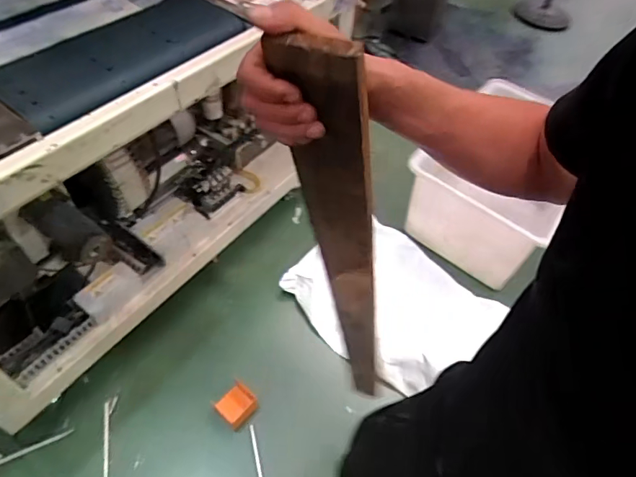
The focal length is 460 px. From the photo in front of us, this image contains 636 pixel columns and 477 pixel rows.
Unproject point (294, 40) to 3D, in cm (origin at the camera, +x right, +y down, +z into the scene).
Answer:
(-1.6, -13.5, 30.2)

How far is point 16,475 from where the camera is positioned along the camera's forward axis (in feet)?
4.347

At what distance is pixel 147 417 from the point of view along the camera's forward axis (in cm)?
140.7

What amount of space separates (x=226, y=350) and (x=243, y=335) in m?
0.077

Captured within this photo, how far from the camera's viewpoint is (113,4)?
1.157m

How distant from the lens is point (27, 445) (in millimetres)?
1357

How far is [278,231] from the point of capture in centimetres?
176.7

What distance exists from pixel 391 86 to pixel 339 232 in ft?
0.653

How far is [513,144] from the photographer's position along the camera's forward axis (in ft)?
1.398

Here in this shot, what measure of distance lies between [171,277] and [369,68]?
1.270 meters

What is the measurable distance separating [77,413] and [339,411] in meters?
0.759

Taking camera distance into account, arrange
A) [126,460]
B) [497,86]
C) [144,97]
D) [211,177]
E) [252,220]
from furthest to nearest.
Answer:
[497,86] > [252,220] > [211,177] > [126,460] > [144,97]

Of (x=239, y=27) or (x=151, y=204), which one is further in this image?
(x=151, y=204)

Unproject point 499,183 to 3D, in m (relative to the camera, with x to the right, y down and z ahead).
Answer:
(0.186, -0.057, 0.460)

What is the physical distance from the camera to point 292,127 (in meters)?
0.357

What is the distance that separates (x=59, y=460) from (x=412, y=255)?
128.7 cm

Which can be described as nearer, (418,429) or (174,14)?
(418,429)

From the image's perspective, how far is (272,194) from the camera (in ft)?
5.748

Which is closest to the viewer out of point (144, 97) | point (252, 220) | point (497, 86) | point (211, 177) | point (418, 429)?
point (418, 429)

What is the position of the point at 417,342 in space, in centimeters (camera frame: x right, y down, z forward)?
(31.9, 32.4, 148.7)

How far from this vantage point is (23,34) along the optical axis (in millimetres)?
1089

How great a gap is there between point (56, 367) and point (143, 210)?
1.692 ft

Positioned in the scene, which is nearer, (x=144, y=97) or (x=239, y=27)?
(x=144, y=97)
